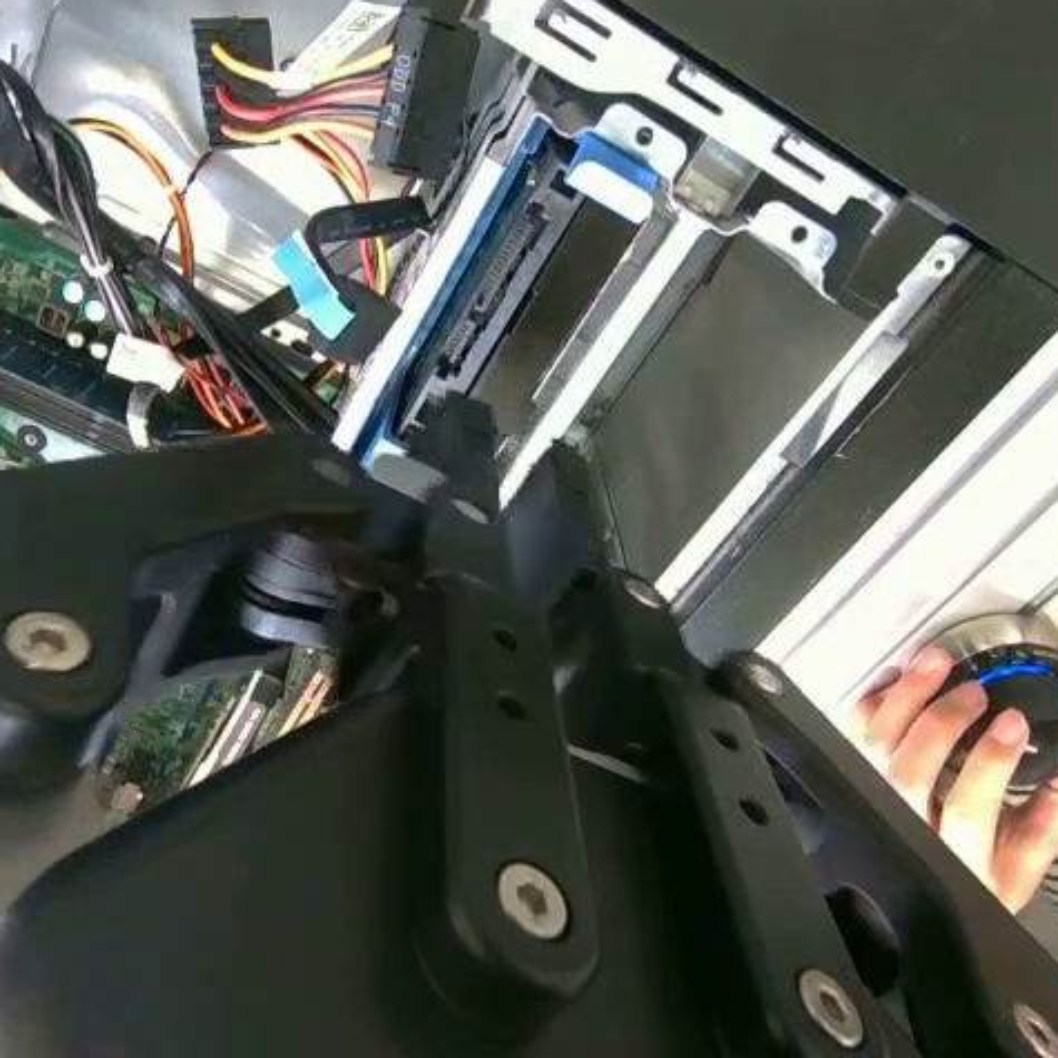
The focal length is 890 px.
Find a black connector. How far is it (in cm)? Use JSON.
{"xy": [428, 83], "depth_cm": 13.8}
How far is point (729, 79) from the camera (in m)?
0.14
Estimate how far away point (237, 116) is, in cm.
17.2
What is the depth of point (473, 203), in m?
0.18
